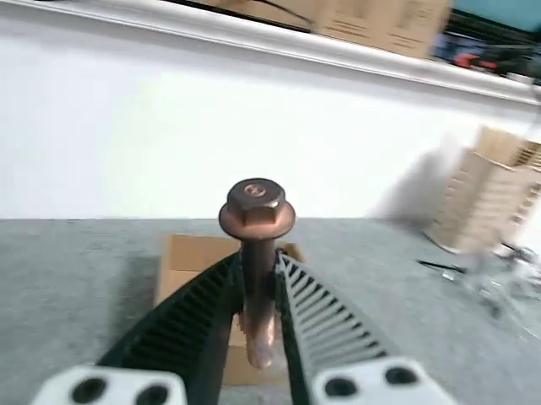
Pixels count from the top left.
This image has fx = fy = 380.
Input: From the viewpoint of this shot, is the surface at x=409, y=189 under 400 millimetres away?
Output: No
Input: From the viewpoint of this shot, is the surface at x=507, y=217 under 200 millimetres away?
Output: No
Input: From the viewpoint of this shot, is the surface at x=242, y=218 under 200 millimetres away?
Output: Yes
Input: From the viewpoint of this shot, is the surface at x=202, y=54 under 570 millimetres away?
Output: Yes
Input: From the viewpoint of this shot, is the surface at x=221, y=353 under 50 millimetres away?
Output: No
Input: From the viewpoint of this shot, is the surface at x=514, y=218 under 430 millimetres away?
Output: No
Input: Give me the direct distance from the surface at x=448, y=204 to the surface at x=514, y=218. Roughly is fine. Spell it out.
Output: Ninety-five millimetres
